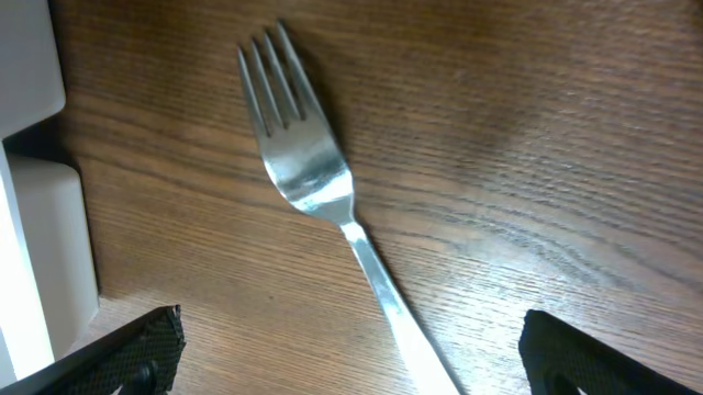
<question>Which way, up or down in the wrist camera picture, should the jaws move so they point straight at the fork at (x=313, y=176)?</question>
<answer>Up from the camera's view.</answer>
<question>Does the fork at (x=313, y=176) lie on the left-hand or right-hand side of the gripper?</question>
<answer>Looks like left.</answer>
